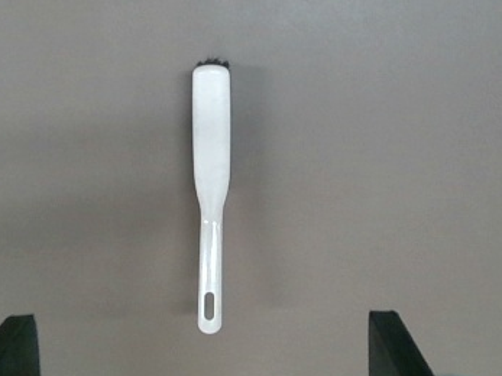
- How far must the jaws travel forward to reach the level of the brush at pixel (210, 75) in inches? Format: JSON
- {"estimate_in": 16.6}
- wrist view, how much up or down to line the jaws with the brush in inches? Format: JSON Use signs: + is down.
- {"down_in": -2.2}
